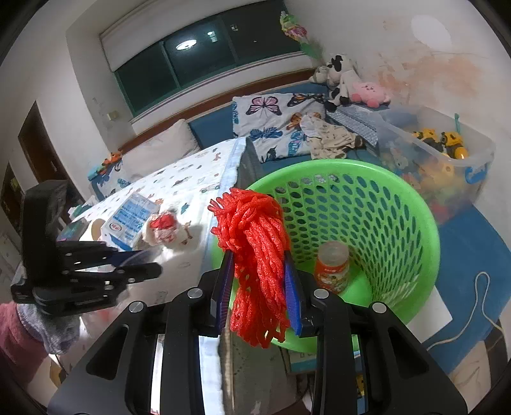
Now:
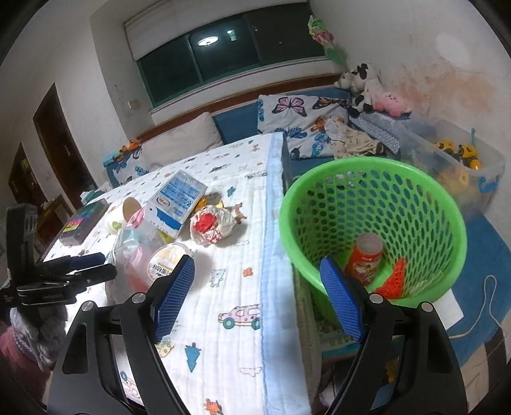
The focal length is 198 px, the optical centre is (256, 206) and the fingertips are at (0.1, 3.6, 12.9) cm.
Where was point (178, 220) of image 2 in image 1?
[128, 244]
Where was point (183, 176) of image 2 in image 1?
[136, 198]
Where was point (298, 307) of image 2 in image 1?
[223, 335]
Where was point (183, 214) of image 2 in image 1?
[134, 238]
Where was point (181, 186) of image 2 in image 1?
[133, 209]
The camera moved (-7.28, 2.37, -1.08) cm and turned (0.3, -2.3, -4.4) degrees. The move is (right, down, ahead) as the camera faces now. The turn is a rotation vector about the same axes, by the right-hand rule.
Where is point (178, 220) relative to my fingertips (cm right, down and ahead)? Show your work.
Match in image 1: (128, 244)
Lens distortion: too large to triangulate
Depth ≈ 26.2 cm
Right of the camera ≈ -11.1 cm
Down from the camera ≈ 2.0 cm
From the fingertips = (right, down, depth) − fingertips = (-11.1, 2.0, 26.2) − (0.1, 3.6, 12.9) = (-11.2, -1.6, 13.3) cm
Is that point where the fingertips would close? no
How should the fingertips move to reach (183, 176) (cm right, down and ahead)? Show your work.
Match in image 1: (136, 198)
Lens distortion: too large to triangulate
Depth ≈ 32.5 cm
Right of the camera ≈ -12.8 cm
Down from the camera ≈ -5.1 cm
From the fingertips = (right, down, depth) − fingertips = (-12.8, -5.1, 32.5) − (0.1, 3.6, 12.9) = (-12.9, -8.7, 19.6) cm
Is that point where the fingertips would close? no
